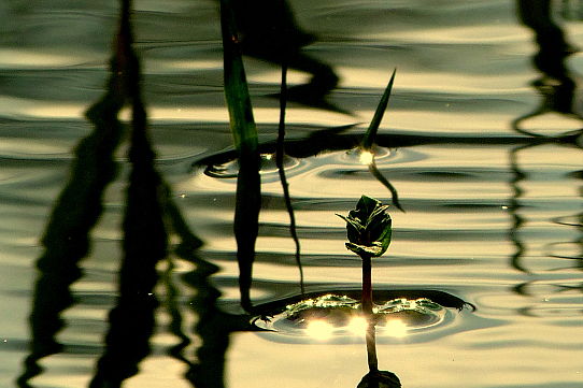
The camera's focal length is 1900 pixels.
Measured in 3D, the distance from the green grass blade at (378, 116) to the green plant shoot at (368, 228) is 16 cm.
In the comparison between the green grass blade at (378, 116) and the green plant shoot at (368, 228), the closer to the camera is the green plant shoot.
